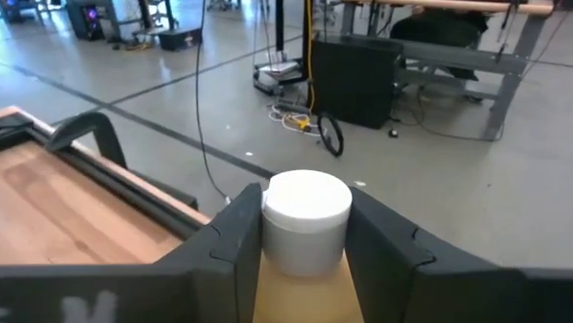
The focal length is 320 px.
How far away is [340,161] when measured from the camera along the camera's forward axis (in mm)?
2008

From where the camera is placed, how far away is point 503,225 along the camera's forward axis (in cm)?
156.8

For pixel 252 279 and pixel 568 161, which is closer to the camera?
pixel 252 279

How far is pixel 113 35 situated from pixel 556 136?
5043 millimetres

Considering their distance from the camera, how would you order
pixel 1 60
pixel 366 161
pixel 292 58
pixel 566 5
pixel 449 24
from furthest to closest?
pixel 566 5 > pixel 1 60 > pixel 292 58 > pixel 449 24 > pixel 366 161

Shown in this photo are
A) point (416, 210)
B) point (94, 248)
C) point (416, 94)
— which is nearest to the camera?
point (94, 248)

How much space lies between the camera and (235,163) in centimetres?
197.5

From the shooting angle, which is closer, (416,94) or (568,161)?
(568,161)

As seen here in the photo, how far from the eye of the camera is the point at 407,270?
61 millimetres

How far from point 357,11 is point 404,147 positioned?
1.25m

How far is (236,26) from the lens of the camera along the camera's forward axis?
496.8 centimetres

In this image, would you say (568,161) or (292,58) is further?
(292,58)

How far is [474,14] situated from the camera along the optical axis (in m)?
2.20

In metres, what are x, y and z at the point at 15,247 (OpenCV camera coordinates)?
(-0.283, 0.090, 0.318)

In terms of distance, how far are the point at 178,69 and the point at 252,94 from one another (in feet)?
3.75

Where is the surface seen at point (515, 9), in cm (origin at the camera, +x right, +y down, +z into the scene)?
(130.3, -86.6, 180.9)

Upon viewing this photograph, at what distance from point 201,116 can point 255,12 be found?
3.55 m

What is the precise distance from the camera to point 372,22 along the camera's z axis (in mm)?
2489

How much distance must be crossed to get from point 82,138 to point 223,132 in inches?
71.39

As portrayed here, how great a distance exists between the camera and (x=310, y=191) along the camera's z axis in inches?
3.76

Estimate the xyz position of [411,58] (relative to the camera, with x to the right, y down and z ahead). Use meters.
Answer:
(0.879, -0.723, 2.233)

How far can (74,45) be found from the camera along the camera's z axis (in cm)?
433.6

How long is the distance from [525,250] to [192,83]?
2.87m
